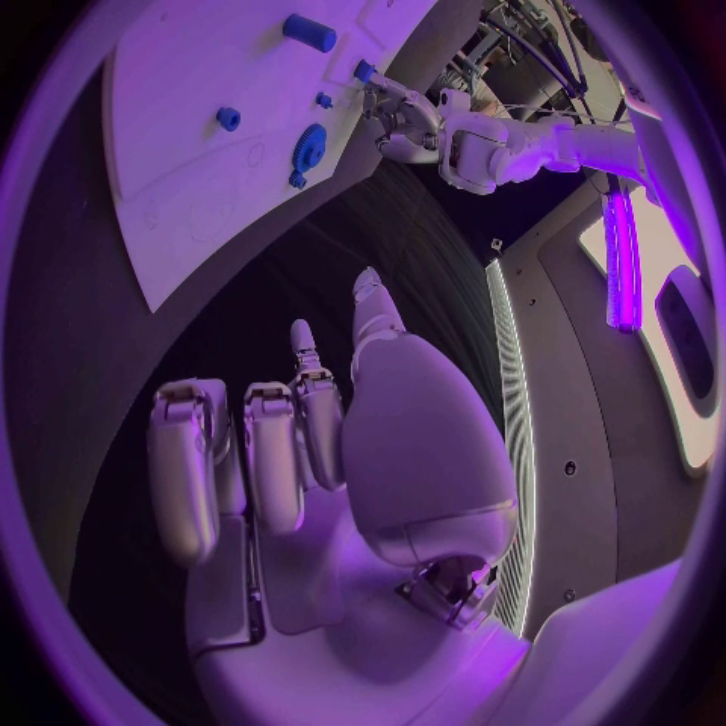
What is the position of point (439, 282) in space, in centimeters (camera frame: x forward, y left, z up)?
(136.2, -60.0, 46.9)

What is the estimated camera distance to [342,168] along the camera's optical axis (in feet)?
1.35

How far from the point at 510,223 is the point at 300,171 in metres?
2.83

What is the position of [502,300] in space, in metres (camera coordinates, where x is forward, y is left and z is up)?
(1.825, -1.577, 0.541)

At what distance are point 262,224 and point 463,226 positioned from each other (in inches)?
104.99

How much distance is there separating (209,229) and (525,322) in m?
2.15

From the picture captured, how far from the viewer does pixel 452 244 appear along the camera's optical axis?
1820 millimetres

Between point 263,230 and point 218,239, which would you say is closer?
point 218,239

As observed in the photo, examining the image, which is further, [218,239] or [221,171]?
[218,239]

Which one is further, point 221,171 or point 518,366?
point 518,366

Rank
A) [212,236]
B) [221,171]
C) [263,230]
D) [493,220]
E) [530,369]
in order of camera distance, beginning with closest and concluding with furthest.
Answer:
[221,171] < [212,236] < [263,230] < [530,369] < [493,220]

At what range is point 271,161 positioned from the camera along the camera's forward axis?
18.4 cm

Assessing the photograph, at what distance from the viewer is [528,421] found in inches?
44.23

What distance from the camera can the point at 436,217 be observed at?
1838mm

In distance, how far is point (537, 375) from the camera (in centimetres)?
119.5

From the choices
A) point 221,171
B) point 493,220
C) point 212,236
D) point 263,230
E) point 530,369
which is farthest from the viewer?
point 493,220

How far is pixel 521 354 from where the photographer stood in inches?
55.35

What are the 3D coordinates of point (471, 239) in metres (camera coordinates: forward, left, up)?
(2.197, -1.474, 1.269)

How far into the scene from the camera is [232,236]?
0.682 ft

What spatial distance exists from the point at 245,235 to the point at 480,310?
6.327 ft

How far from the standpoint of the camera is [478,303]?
1700mm

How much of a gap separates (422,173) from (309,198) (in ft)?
7.78

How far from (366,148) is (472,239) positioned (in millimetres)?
2410
